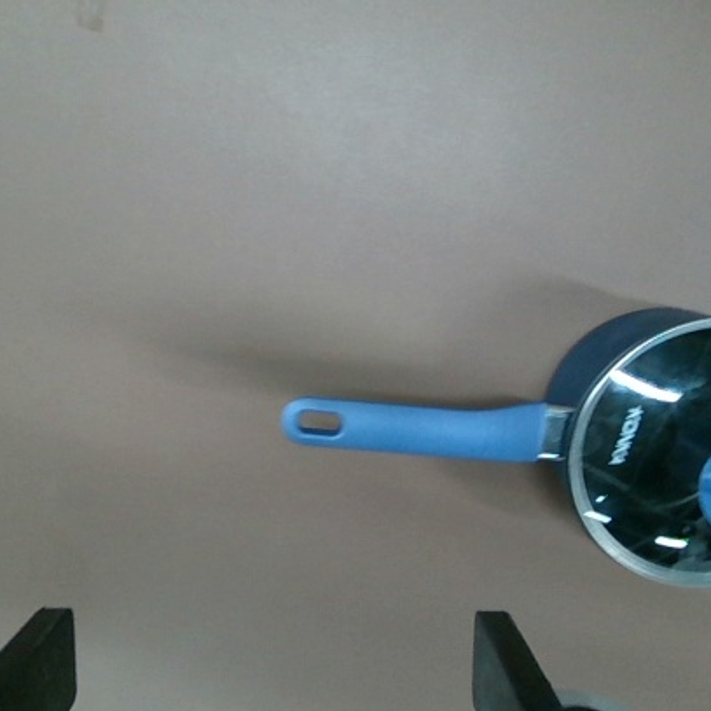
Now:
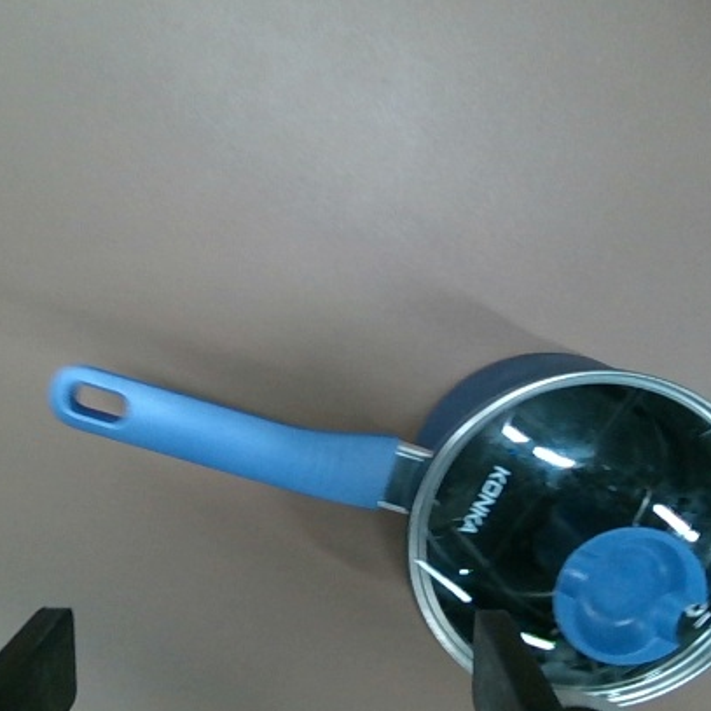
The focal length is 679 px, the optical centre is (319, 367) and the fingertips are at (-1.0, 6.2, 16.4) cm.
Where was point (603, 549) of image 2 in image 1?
out of view
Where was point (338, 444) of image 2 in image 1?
[500, 417]
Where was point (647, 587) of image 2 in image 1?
out of view
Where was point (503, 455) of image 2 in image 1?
[633, 399]
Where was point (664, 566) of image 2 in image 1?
out of view
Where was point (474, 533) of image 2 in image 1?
[620, 464]
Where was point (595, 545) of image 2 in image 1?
out of view
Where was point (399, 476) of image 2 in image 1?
[551, 432]
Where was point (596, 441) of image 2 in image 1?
[703, 374]
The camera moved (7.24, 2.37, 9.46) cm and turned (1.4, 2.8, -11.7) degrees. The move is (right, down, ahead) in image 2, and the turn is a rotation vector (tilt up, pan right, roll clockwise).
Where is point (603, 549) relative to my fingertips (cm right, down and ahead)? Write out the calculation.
Same point in image 1: out of view, so can't triangulate
Depth by eye: about 27.4 cm
Right of the camera = (x - centre x) * depth / focal length = (603 - 319) * 27.4 / 679 = 11.5 cm
Down from the camera = (y - centre y) * depth / focal length = (549 - 367) * 27.4 / 679 = 7.3 cm
From the fingertips = (right, down, depth) - fingertips = (11.5, 7.3, 27.4) - (-1.0, 6.2, 16.4) = (12.5, 1.1, 11.0) cm
Would closing now pinch that exact spot? no
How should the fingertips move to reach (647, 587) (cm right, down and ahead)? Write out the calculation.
Same point in image 1: out of view, so can't triangulate
Depth by eye: about 27.9 cm
Right of the camera = (x - centre x) * depth / focal length = (647 - 319) * 27.9 / 679 = 13.5 cm
Down from the camera = (y - centre y) * depth / focal length = (587 - 367) * 27.9 / 679 = 9.0 cm
From the fingertips = (right, down, depth) - fingertips = (13.5, 9.0, 27.9) - (-1.0, 6.2, 16.4) = (14.5, 2.8, 11.5) cm
Would closing now pinch that exact spot? no
